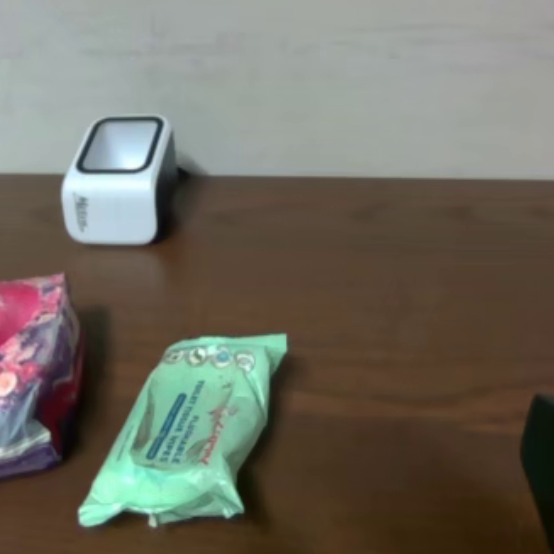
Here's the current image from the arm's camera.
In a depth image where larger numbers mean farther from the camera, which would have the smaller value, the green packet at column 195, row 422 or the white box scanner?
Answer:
the green packet
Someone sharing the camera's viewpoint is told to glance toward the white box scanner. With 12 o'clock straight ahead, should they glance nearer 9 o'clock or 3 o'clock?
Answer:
9 o'clock
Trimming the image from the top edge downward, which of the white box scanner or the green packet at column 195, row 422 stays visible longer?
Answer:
the green packet
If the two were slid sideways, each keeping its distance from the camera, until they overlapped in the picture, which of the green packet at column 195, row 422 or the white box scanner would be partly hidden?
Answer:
the white box scanner
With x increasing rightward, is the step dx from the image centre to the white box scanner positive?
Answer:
no
